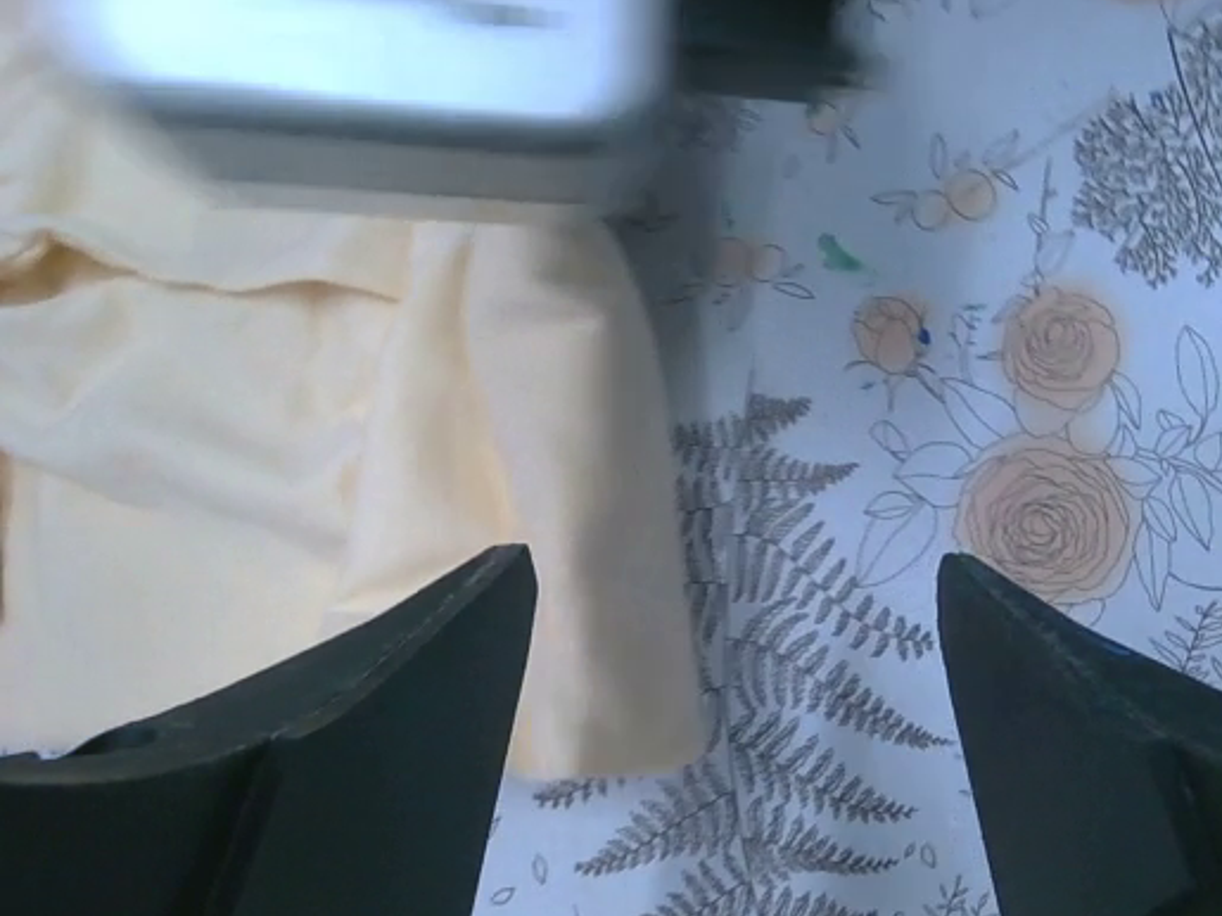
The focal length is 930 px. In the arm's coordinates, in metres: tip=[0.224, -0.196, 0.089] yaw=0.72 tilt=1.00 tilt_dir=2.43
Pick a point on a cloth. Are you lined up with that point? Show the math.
Cloth: at (276, 416)
Where the gripper would land if lowered straight down: (805, 569)
Gap right in the picture ≈ -0.146 m
Gap up in the picture ≈ 0.041 m
Picture right, in the arm's axes = (cos(yaw), sin(yaw)) = (cos(0.72), sin(0.72)) = (0.752, 0.659)
Picture up, in the arm's axes = (-sin(yaw), cos(yaw)) = (-0.659, 0.752)
Move = gap right × picture right + gap up × picture up = -0.146 × (0.752, 0.659) + 0.041 × (-0.659, 0.752) = (-0.137, -0.065) m
New position = tip + move = (0.224, -0.196) + (-0.137, -0.065) = (0.087, -0.261) m
Length of the move = √((-0.137)² + (-0.065)²) = 0.152 m
Lined up (within 0.02 m)? 0.152 ≥ 0.02, so no
